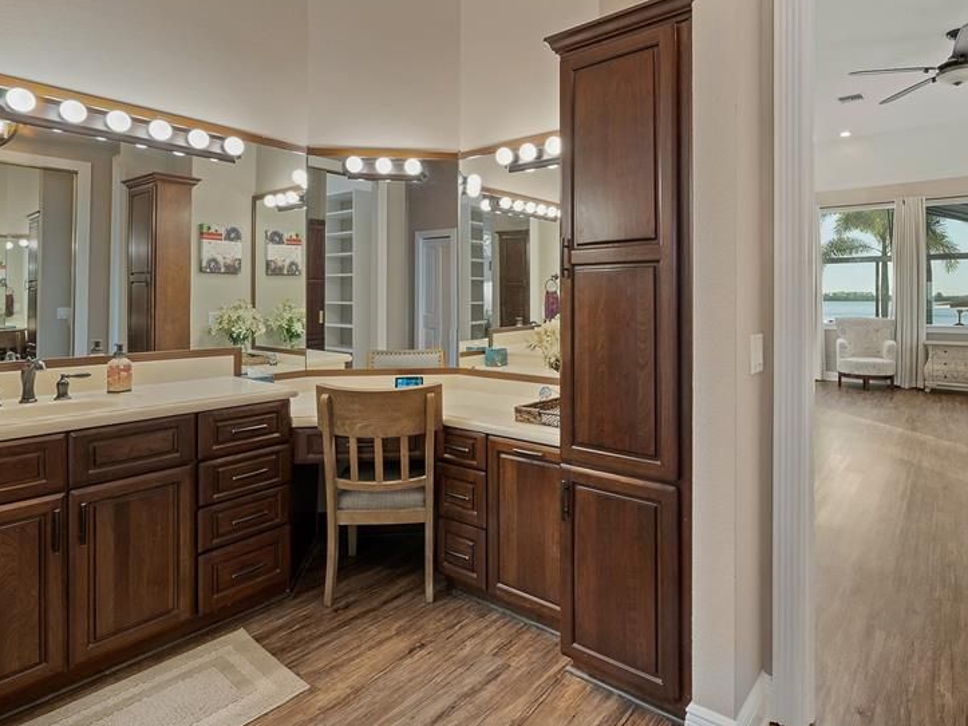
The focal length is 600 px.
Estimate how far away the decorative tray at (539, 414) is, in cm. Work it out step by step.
Endpoints: (514, 412), (559, 412)
Physical size: about 19.9 cm
Size in the image = 559 - 514 = 45 px
Depth = focal length * physical size / size in the image = 600 * 19.9 / 45 = 265.3 cm
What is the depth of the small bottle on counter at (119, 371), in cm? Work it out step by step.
Endpoints: (119, 343), (119, 393)
Physical size: about 22.1 cm
Size in the image = 393 - 343 = 50 px
Depth = focal length * physical size / size in the image = 600 * 22.1 / 50 = 265.2 cm
